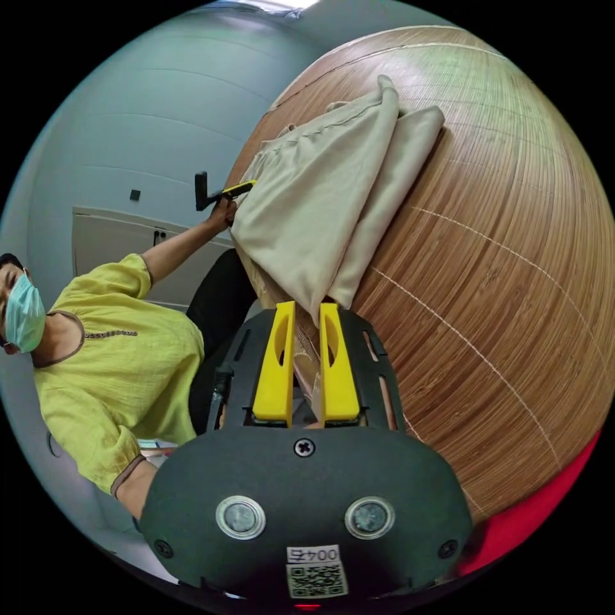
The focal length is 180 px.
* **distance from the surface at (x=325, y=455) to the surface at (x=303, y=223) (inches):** 9.7
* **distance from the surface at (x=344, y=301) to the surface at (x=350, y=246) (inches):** 2.2
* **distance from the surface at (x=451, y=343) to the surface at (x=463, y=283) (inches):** 1.8
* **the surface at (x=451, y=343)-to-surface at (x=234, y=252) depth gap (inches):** 20.0
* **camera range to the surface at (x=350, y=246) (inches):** 6.6
